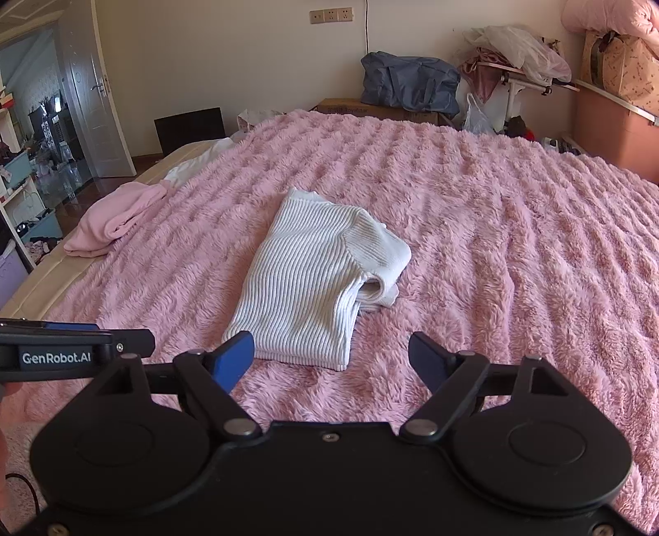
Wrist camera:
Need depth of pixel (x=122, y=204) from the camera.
0.64 m
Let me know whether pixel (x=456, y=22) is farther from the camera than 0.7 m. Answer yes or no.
Yes
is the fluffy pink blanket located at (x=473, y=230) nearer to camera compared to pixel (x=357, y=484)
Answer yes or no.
No
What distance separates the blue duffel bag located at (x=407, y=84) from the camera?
1.34 m
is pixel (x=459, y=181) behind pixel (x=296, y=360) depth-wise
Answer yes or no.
Yes
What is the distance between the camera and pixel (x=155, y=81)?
1.84 m
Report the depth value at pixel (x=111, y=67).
1.76 m
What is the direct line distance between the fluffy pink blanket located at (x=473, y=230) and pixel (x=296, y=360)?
0.36 m
